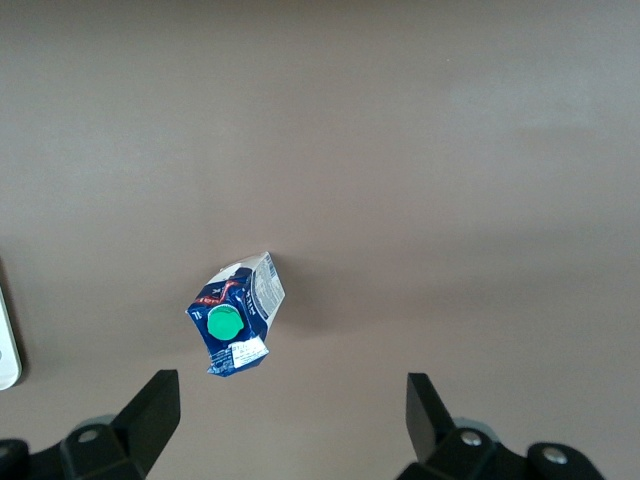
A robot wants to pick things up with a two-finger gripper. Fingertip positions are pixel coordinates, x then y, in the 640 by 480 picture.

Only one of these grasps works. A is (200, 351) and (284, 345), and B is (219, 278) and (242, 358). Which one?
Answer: A

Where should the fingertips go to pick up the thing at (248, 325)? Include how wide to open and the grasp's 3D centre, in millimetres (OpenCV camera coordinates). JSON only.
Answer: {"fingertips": [[194, 335], [276, 317]], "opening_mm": 86, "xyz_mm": [-89, 87, 396]}

